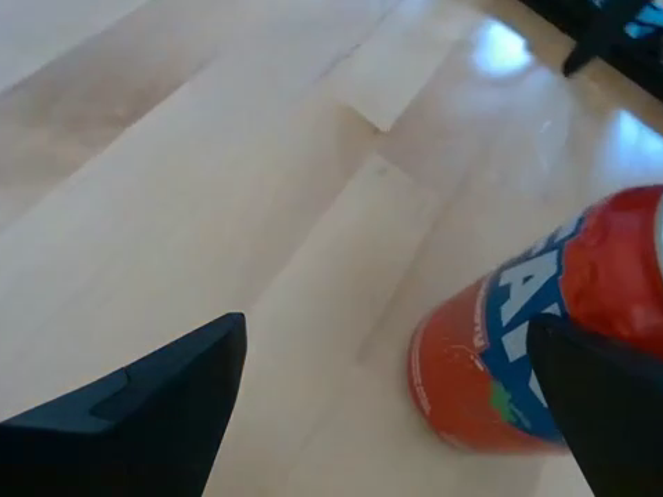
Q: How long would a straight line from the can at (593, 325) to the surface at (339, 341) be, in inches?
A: 4.2
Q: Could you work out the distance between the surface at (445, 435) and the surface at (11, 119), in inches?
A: 8.5
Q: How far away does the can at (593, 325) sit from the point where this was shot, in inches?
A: 3.8
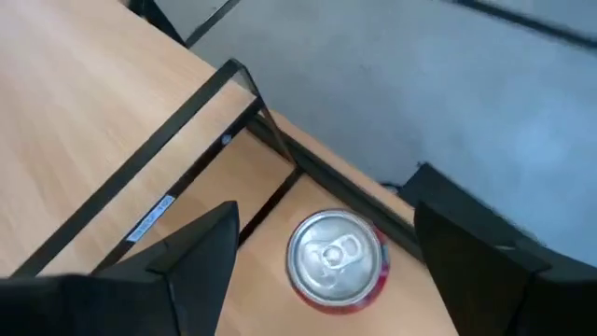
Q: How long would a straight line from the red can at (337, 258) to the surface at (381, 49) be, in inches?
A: 53.7
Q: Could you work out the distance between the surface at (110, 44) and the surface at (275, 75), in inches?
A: 39.7
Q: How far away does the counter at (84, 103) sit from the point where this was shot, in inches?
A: 16.4
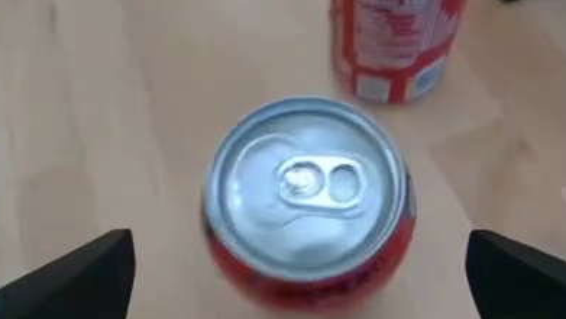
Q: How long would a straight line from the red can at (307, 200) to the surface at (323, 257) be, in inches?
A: 0.6
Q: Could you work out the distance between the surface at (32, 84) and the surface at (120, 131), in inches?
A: 3.1
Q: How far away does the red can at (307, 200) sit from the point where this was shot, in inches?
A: 5.3
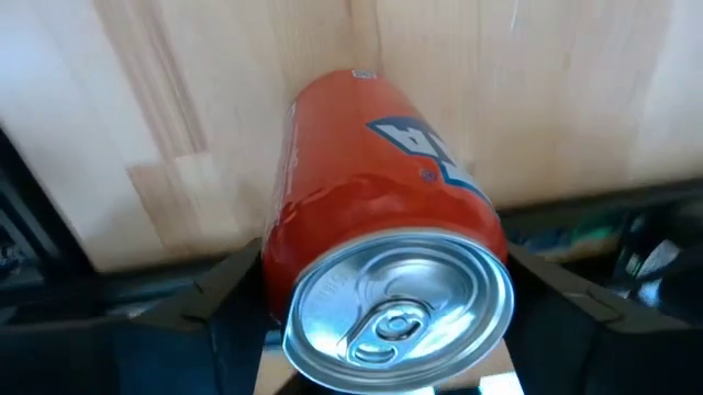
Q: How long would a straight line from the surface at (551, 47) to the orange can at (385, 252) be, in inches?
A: 6.4
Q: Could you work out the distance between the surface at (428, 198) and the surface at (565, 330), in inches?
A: 1.4
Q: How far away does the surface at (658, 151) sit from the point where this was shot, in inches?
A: 8.2
